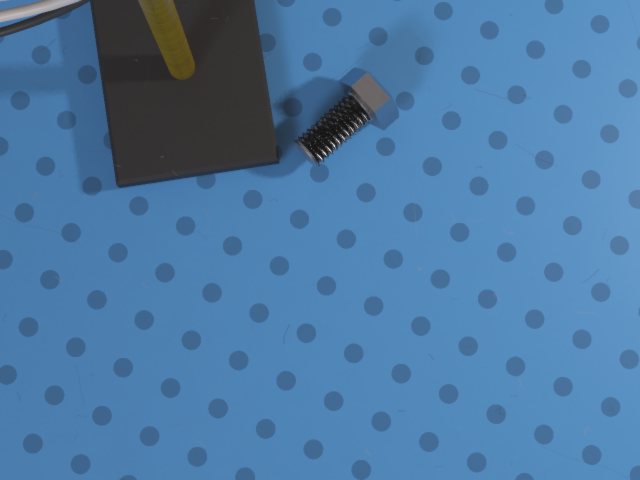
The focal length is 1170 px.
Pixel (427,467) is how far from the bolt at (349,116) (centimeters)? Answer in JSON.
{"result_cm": 19.0}
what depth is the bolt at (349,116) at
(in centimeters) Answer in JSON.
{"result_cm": 61.0}
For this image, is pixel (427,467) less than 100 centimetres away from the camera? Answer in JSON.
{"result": true}
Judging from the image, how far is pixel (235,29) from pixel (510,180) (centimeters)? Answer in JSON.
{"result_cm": 16.9}
